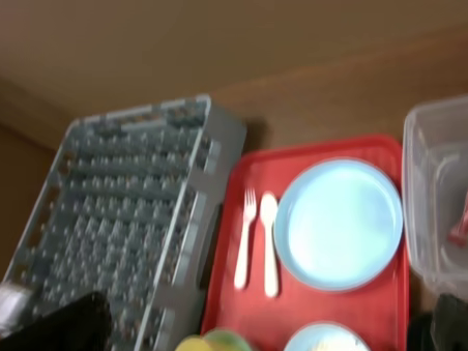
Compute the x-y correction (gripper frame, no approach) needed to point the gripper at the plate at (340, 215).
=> Right 0.095 m, down 0.165 m
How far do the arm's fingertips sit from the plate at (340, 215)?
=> Approximately 0.392 m
